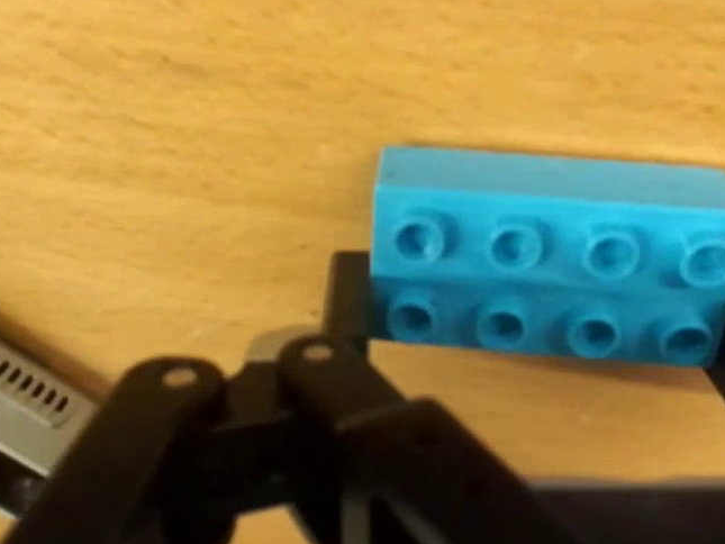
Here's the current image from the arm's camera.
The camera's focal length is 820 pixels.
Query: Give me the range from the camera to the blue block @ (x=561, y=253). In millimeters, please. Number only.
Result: 147
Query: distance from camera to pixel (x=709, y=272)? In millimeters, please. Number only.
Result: 144
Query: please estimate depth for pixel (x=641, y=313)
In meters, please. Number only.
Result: 0.149
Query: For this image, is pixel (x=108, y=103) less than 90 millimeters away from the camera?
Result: No.
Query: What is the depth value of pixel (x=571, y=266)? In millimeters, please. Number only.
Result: 147
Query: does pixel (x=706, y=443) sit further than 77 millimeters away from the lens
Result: Yes.
